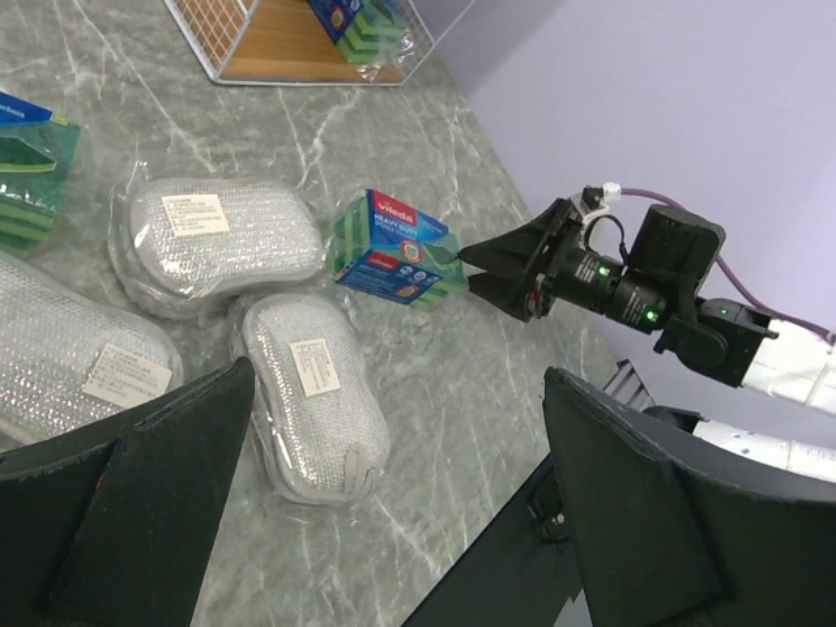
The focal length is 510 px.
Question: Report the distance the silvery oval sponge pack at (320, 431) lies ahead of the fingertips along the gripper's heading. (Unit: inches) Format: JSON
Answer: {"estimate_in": 3.2}

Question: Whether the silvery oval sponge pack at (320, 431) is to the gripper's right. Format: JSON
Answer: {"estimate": false}

